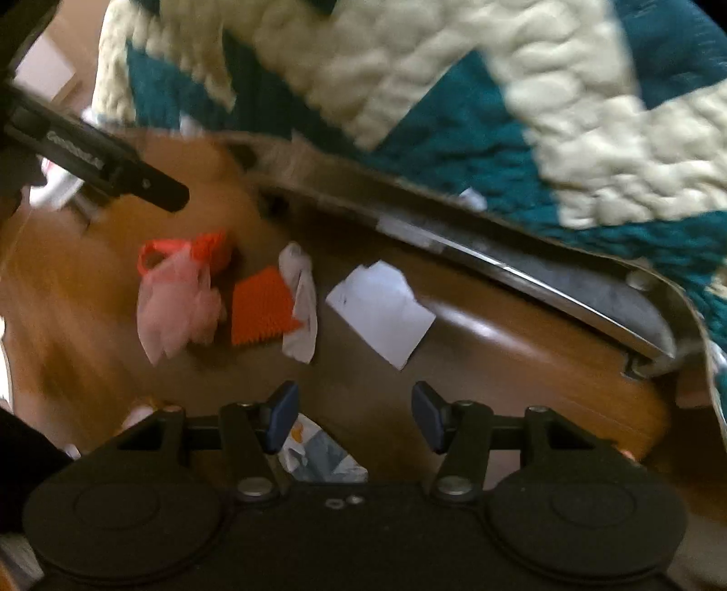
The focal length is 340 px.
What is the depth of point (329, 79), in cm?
16.1
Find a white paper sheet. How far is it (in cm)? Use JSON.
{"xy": [375, 298], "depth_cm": 42.1}
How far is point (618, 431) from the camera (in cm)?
32.2
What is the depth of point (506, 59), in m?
0.10
